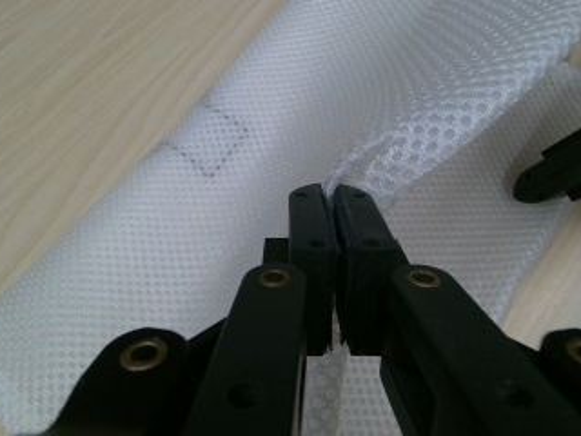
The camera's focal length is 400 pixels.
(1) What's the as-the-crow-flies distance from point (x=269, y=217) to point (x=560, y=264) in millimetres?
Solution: 142
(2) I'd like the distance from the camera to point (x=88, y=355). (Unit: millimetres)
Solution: 177
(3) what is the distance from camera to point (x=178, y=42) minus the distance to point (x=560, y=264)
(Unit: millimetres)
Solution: 71
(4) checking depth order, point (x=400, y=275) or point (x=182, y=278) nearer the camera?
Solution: point (x=400, y=275)
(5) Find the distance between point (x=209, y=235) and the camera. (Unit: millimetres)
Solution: 196
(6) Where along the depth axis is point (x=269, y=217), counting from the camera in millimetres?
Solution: 197
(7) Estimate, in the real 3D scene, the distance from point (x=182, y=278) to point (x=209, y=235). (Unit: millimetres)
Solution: 25
